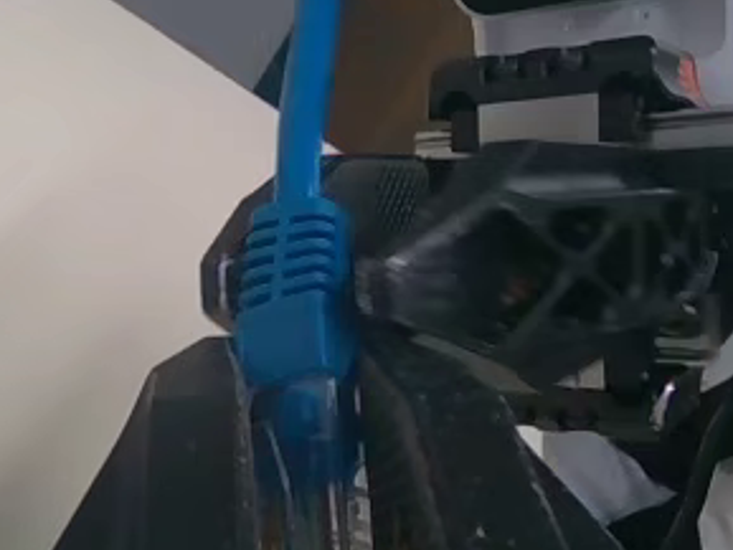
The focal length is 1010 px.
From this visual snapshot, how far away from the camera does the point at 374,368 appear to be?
0.09m

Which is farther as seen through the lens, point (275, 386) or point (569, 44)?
point (569, 44)

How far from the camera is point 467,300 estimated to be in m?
0.11

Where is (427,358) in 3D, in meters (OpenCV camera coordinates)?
(0.005, 0.007, 0.089)

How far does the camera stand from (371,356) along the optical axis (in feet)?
0.29

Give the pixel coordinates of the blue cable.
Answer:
(292, 275)

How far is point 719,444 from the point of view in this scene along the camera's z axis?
308 millimetres

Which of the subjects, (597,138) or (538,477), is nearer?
(538,477)

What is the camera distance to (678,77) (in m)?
0.16

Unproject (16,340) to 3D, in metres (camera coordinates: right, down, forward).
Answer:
(-0.108, 0.021, 0.299)

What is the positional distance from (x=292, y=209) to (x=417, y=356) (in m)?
0.02

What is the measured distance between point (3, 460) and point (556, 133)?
176 millimetres

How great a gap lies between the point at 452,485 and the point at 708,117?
88mm

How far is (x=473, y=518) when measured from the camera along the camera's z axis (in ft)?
0.22

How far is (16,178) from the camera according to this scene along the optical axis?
371 millimetres

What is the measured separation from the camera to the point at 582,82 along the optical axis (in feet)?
0.53

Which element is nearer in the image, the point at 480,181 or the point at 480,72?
the point at 480,181
